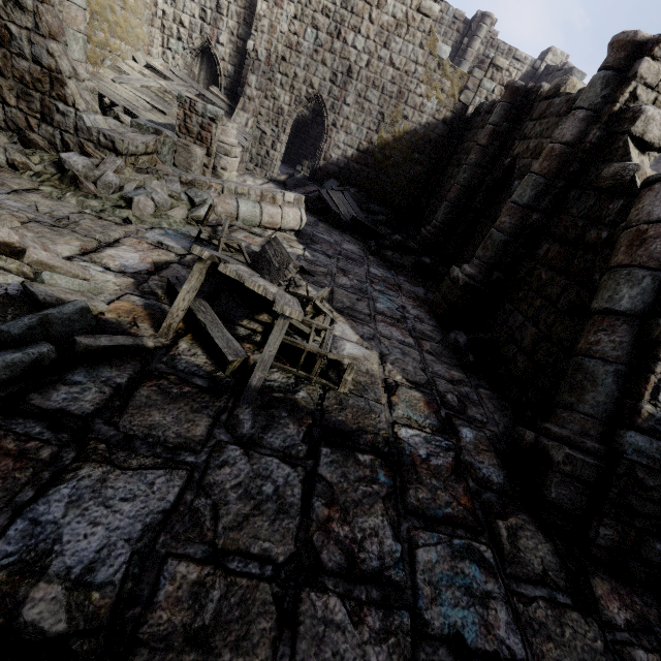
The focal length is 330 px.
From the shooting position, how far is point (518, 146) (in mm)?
9047

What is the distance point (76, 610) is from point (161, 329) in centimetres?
264

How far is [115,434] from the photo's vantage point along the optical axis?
108 inches

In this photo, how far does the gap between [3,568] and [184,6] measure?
18.8 meters

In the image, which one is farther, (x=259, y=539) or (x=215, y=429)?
(x=215, y=429)

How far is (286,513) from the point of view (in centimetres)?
273

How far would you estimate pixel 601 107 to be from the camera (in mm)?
6023

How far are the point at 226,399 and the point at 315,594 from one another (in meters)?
1.90

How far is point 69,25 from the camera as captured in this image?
9664 millimetres

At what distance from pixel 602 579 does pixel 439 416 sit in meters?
2.24

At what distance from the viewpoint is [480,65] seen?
13.5 m

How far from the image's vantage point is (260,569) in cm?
233

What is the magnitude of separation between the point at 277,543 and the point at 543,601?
246 centimetres

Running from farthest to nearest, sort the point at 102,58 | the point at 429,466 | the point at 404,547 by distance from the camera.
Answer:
the point at 102,58, the point at 429,466, the point at 404,547

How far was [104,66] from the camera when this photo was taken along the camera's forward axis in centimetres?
1191

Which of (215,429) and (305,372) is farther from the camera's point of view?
(305,372)

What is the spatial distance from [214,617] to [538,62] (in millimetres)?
29406

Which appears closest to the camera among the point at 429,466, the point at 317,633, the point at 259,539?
the point at 317,633

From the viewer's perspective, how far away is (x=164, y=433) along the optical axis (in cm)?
290

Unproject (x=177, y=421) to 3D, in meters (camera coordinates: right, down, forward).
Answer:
(-1.41, 0.84, 3.04)

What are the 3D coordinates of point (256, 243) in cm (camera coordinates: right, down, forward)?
(-177, -209, 793)

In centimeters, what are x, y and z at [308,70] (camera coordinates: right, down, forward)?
(-94, -1101, 1401)

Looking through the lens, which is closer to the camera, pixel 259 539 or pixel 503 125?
pixel 259 539
